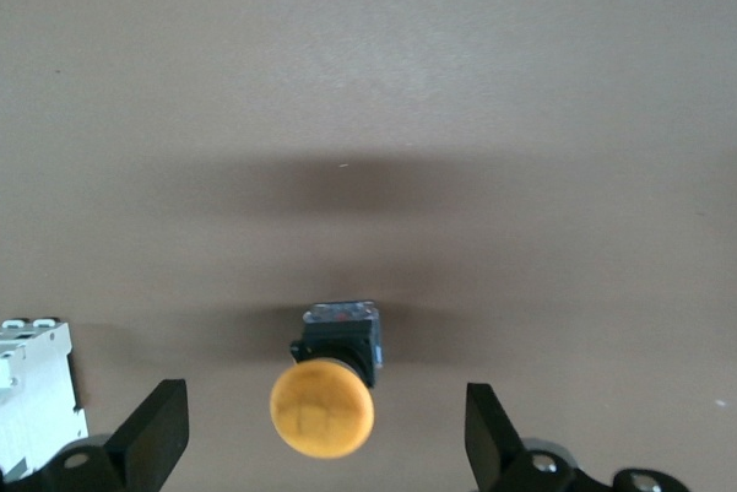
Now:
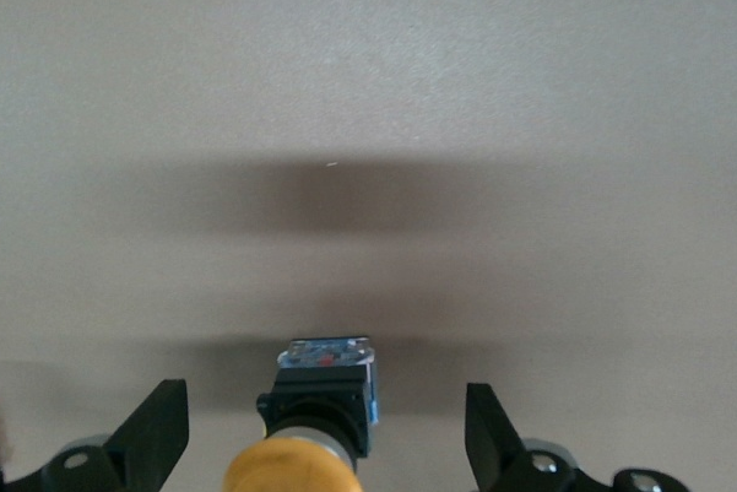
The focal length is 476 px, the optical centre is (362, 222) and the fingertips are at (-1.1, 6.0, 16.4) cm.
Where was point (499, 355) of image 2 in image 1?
[477, 313]
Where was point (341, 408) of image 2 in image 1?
[354, 348]
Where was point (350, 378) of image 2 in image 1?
[360, 329]
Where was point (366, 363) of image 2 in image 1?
[372, 319]
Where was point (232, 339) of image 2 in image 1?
[267, 303]
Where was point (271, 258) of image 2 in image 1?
[297, 239]
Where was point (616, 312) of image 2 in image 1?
[568, 279]
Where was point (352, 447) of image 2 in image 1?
[363, 375]
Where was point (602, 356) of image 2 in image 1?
[558, 314]
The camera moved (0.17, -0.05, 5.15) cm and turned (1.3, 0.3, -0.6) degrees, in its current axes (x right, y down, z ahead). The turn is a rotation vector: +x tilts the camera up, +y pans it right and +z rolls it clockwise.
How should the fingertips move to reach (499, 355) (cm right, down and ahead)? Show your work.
Match in image 1: (477, 313)
Lens distortion: small
Without the rotation = (477, 313) rotated by (-1.3, -0.3, 0.6) degrees = (474, 325)
Shift in y = 325 - 355 = -30 px
Pixels from centre = 325 - 222 = 103 px
Depth = (focal length · move down - pixels from centre · move ahead) / shift = (476 · (-0.05) - 103 · 5.15) / (-30) = (-23.8 - 530.45) / (-30) = -554.25 / (-30) = 18.5 cm
Right of the camera = (x - centre x) · depth / focal length = (499 - 362) · 18.5 / 476 = 5.3 cm
Down from the camera = (y - centre y) · depth / focal length = (355 - 222) · 18.5 / 476 = 5.2 cm
Offset = (right, down, depth) - fingertips = (5.3, 5.2, 18.5) - (-1.1, 6.0, 16.4) = (6.4, -0.8, 2.1) cm
Would the fingertips close on that exact spot? no
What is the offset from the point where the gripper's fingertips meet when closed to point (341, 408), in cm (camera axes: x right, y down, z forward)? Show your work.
Match in image 1: (354, 348)
Lens distortion: small
Without the rotation = (354, 348) rotated by (-1.3, -0.3, 0.6) degrees = (350, 360)
Shift in y = 360 - 408 = -48 px
Pixels from centre = 360 - 222 = 138 px
Depth = (focal length · move down - pixels from centre · move ahead) / shift = (476 · (-0.05) - 138 · 5.15) / (-48) = (-23.8 - 710.7) / (-48) = -734.5 / (-48) = 15.3 cm
Right of the camera = (x - centre x) · depth / focal length = (341 - 362) · 15.3 / 476 = -0.7 cm
Down from the camera = (y - centre y) · depth / focal length = (408 - 222) · 15.3 / 476 = 6.0 cm
Offset = (right, down, depth) - fingertips = (-0.7, 6.0, 15.3) - (-1.1, 6.0, 16.4) = (0.4, 0.0, -1.1) cm
Would the fingertips close on that exact spot? yes
